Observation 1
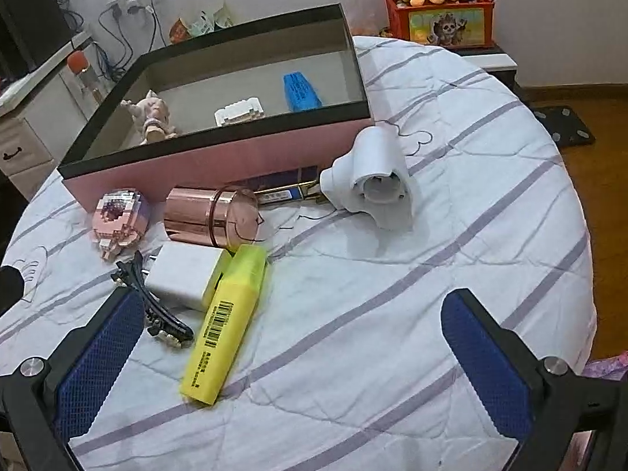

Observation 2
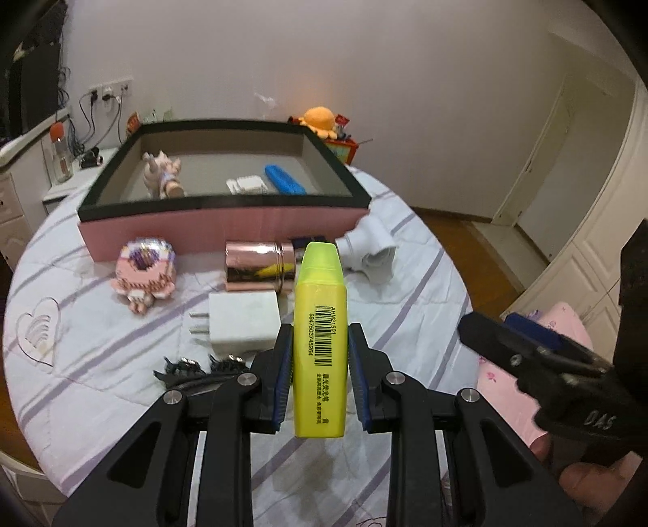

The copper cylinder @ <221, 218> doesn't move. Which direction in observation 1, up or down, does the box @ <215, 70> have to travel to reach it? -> Down.
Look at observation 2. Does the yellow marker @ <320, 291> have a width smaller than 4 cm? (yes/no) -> Yes.
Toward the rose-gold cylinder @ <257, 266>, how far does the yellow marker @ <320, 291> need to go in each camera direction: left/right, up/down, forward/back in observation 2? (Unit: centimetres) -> 4.4 cm to the left, 1.3 cm up, 5.1 cm forward.
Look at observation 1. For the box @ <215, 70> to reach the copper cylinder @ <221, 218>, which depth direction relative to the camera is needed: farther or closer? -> Closer.
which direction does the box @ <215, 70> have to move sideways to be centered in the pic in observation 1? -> Right.
